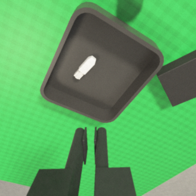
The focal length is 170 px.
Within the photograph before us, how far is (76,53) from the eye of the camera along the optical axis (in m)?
0.282

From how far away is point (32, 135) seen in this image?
0.418 meters

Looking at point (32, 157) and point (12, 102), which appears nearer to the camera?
point (12, 102)

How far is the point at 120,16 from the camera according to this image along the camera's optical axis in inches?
9.75

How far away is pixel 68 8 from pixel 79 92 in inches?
5.65

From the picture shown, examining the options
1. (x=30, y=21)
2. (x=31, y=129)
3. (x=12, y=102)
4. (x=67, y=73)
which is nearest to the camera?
(x=30, y=21)

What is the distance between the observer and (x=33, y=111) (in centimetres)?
36.9

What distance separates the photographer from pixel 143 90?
32.9 centimetres

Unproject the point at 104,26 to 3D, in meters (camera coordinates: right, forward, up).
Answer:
(0.010, 0.254, 0.105)

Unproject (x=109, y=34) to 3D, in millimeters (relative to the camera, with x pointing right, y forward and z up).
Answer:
(17, 261, 96)

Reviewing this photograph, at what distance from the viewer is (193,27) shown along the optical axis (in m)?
0.253

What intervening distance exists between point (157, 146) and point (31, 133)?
0.316 m

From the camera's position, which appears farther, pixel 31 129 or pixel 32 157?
pixel 32 157

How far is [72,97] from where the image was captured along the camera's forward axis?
1.096 ft

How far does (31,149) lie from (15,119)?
11.0 cm

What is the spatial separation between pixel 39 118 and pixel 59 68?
139mm

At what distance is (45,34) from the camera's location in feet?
0.875
